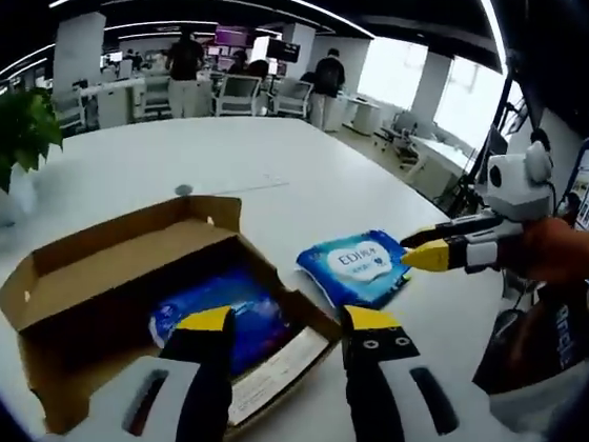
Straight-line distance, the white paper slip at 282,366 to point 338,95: 13.0 feet.
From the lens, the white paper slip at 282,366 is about 0.5 feet away.
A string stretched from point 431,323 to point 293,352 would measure 0.8 feet.
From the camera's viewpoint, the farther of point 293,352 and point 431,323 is point 431,323.
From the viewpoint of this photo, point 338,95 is 10.8 feet away.
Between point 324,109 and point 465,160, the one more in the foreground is point 465,160.
